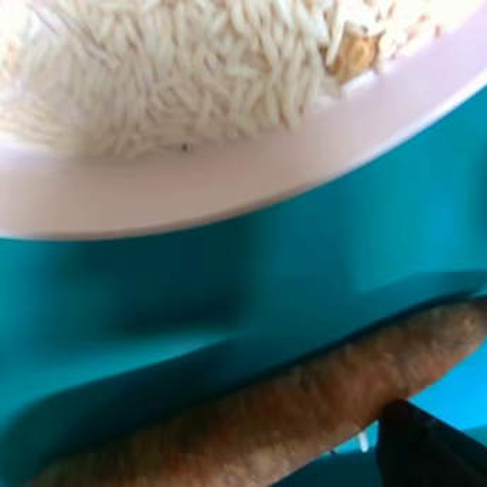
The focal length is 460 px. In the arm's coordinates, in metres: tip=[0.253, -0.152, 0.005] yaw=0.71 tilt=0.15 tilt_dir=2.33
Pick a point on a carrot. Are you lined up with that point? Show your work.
Carrot: at (201, 460)
Going straight down, the gripper lands at: (178, 385)
Gap right in the image ≈ 0.004 m
Gap up in the image ≈ -0.010 m
Image right, in the arm's axes = (cos(yaw), sin(yaw)) = (cos(0.71), sin(0.71)) = (0.758, 0.652)
Image up, in the arm's axes = (-sin(yaw), cos(yaw)) = (-0.652, 0.758)
Move = gap right × image right + gap up × image up = 0.004 × (0.758, 0.652) + (-0.010) × (-0.652, 0.758) = (0.010, -0.005) m
Target = tip + move = (0.253, -0.152) + (0.010, -0.005) = (0.263, -0.157) m
Length of the move = √(0.010² + (-0.005)²) = 0.011 m
Lined up (within 0.02 m)? 0.011 < 0.02, so yes
